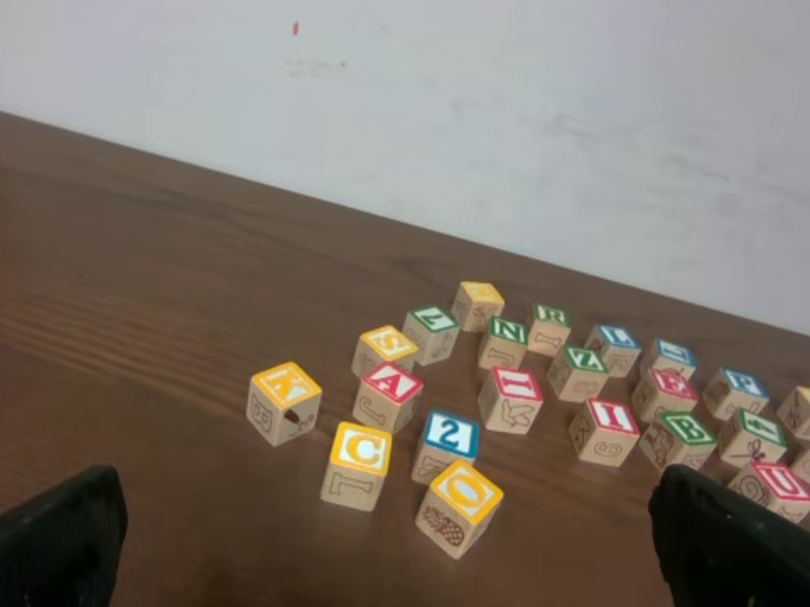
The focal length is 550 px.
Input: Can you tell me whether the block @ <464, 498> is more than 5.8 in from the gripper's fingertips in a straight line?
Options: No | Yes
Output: Yes
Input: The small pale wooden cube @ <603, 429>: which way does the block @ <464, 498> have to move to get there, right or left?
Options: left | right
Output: right
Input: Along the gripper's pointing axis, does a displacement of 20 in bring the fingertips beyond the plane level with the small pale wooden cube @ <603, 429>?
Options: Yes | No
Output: Yes
